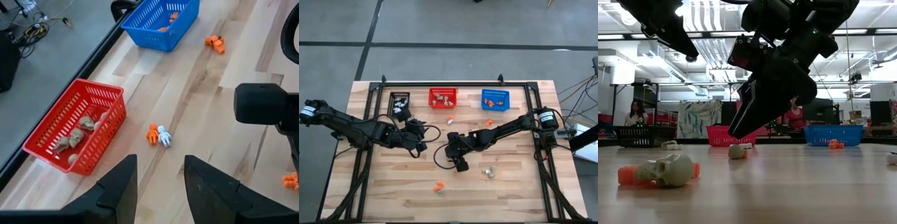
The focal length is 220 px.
How far would the fingers have to move in a straight line to touch the white trinket at pixel x=164, y=137, in m? Roughly is fine.
Answer: 0.22 m
How do I get my jaws over to the blue basket at pixel x=172, y=30? Need all three directions. [m] Roughly is fine.
Answer: 0.05 m to the right, 0.08 m up, 0.36 m forward
